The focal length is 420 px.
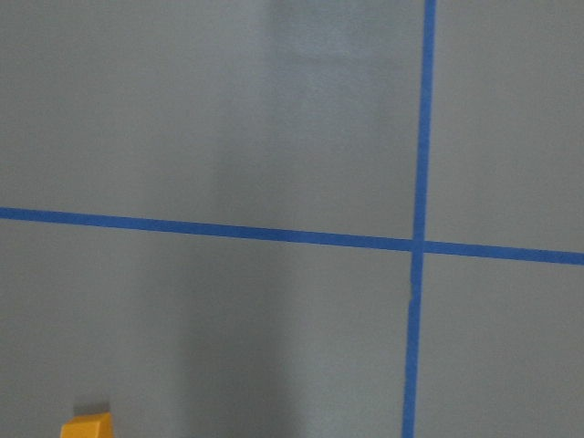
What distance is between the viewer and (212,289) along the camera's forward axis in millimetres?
357

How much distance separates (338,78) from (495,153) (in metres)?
0.15

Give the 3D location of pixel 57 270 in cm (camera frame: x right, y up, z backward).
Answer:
(-20.2, -4.5, -36.1)

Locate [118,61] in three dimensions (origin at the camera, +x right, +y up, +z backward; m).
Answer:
(-0.155, 0.138, -0.374)

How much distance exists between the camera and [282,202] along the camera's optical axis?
360 millimetres

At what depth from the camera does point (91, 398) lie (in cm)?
35.3

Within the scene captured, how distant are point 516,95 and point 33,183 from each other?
424 mm

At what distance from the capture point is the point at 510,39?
36.4 cm

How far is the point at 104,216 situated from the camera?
1.193 ft

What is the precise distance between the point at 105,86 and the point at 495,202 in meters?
0.35

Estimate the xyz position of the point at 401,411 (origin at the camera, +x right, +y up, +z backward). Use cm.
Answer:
(8.8, -15.8, -34.5)

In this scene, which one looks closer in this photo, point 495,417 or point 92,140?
point 495,417

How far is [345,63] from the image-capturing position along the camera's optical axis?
36.7 centimetres

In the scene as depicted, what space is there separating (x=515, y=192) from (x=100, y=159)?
35.6 cm

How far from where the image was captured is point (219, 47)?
1.220ft

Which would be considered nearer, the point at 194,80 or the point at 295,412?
the point at 295,412

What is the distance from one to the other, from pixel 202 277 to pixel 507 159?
27.8cm

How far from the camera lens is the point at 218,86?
0.37m

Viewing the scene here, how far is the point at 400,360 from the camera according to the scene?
348 millimetres

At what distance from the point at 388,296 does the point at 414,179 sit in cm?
10.1
